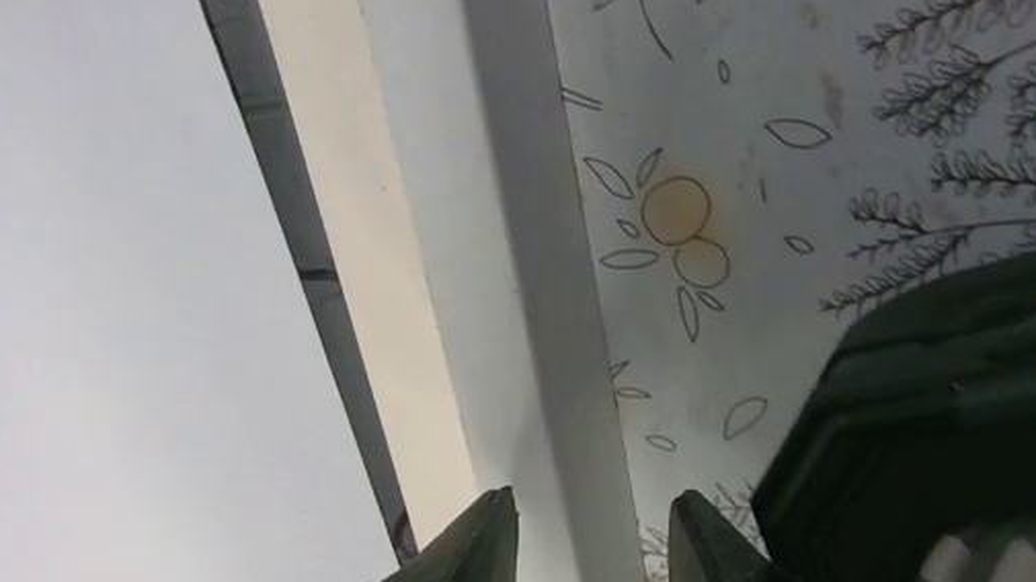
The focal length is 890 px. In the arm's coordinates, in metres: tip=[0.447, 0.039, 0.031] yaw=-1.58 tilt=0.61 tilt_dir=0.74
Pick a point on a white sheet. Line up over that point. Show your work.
White sheet: at (40, 468)
Going straight down, the gripper lands at: (654, 440)
Error right in the image ≈ -0.213 m
Error up in the image ≈ -0.059 m
Image right, in the arm's axes = (cos(yaw), sin(yaw)) = (cos(-1.58), sin(-1.58)) = (-0.009, -1.000)
Image up, in the arm's axes = (-sin(yaw), cos(yaw)) = (1.000, -0.009)
Move = error right * image right + error up * image up = -0.213 * (-0.009, -1.000) + (-0.059) * (1.000, -0.009) = (-0.057, 0.214) m
Target = tip + move = (0.447, 0.039) + (-0.057, 0.214) = (0.390, 0.253) m
Distance to move = sqrt((-0.057)^2 + 0.214^2) = 0.221 m
Lined up before moving (within 0.02 m)? 0.221 >= 0.02, so no
